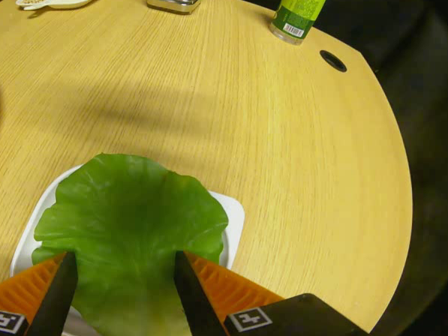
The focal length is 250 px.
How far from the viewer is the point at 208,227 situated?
160 millimetres

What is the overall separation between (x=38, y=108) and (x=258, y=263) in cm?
24.9

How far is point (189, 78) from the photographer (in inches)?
9.42

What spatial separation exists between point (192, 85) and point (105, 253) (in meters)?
0.194

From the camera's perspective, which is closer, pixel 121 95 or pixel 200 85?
pixel 121 95

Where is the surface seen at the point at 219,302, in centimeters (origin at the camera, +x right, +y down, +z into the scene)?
(0.4, 6.8, 9.6)

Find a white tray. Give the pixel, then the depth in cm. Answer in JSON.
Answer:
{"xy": [234, 219], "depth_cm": 18.1}

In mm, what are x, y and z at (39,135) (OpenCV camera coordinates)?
(-154, -33, 164)

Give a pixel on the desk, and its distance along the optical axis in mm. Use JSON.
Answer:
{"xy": [168, 99], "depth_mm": 219}

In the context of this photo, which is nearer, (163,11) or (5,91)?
(5,91)

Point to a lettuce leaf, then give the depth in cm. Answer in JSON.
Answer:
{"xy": [129, 234], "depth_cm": 14.1}

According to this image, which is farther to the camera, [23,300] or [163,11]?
[163,11]

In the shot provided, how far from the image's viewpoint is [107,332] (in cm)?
10.7

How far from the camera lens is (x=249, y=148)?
0.731ft

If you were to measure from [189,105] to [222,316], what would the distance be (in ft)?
0.648

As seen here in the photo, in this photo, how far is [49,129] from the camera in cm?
17.0

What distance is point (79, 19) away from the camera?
0.798 ft

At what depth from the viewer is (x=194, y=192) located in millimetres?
164

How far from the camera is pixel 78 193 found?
5.43 inches

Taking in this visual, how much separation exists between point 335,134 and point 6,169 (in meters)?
0.345
